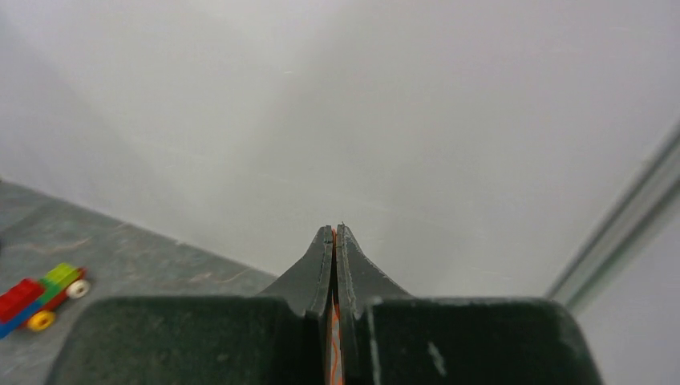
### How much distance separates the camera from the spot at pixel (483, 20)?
I'd estimate 0.280 meters.

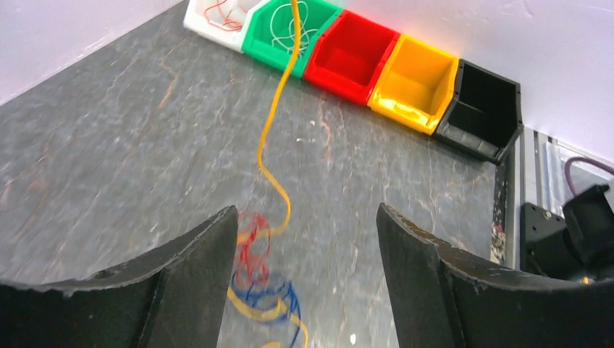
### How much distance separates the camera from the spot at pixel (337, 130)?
I'd estimate 0.525 meters.

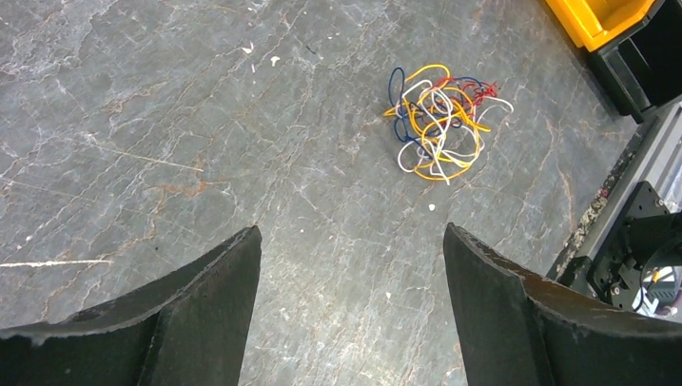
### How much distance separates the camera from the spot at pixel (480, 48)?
I'd estimate 0.482 meters.

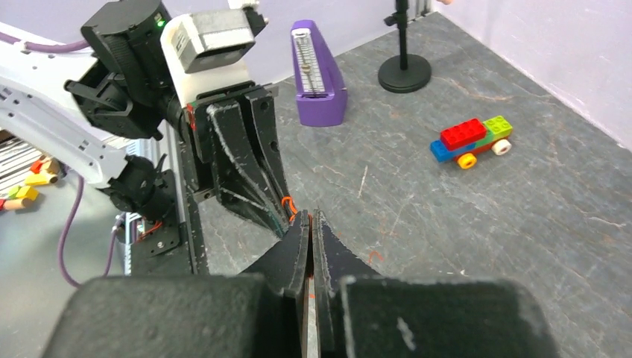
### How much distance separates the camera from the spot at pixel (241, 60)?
I'd estimate 0.244 meters.

